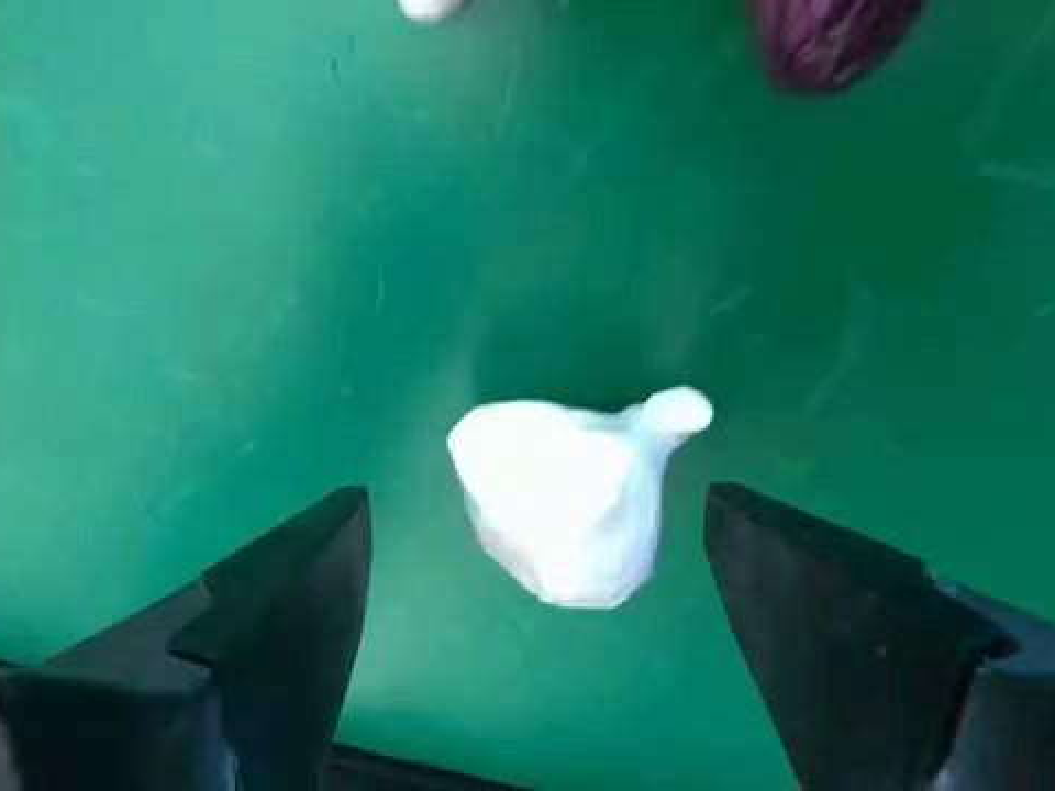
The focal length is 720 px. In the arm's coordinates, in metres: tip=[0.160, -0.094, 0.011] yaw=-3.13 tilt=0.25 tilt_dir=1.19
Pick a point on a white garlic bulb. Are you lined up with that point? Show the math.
White garlic bulb: pixel (574, 495)
Spot straight below the gripper: (535, 526)
Gap right in the image ≈ 0.005 m
Gap up in the image ≈ 0.010 m
Image right, in the arm's axes = (cos(yaw), sin(yaw)) = (cos(-3.13), sin(-3.13)) = (-1.000, -0.012)
Image up, in the arm's axes = (-sin(yaw), cos(yaw)) = (0.012, -1.000)
Move = gap right · image right + gap up · image up = 0.005 · (-1.000, -0.012) + 0.010 · (0.012, -1.000) = (-0.005, -0.010) m
Target = tip + move = (0.160, -0.094) + (-0.005, -0.010) = (0.155, -0.104) m
Distance to move = √((-0.005)² + (-0.010)²) = 0.011 m
Lined up (within 0.02 m)? 0.011 < 0.02, so yes
